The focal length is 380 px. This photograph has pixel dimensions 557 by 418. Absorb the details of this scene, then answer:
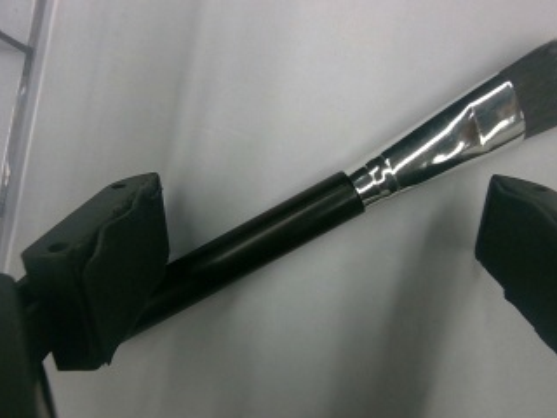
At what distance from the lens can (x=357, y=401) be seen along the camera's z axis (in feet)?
0.328

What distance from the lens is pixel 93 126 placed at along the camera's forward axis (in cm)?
9.9

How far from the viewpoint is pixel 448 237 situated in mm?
97

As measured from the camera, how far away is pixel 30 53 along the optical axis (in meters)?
0.098

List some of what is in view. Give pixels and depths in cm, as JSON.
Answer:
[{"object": "black-handled makeup brush", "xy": [293, 229], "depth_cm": 9.2}]

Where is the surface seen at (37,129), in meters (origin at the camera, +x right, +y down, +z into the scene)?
(-0.062, -0.020, 0.100)

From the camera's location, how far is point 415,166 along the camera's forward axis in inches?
3.60

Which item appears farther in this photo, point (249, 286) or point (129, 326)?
point (249, 286)

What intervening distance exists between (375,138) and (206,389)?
80 millimetres

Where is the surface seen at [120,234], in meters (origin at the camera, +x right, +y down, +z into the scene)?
(-0.029, 0.005, 0.070)

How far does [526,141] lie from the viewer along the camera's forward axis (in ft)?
0.314

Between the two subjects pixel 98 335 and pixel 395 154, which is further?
pixel 395 154

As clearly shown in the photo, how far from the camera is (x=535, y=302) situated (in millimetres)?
69

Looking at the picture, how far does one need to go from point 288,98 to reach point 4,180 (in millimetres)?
76

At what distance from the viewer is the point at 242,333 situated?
100 mm

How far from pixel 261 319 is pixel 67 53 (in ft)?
0.279

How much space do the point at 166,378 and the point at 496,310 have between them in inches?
3.54
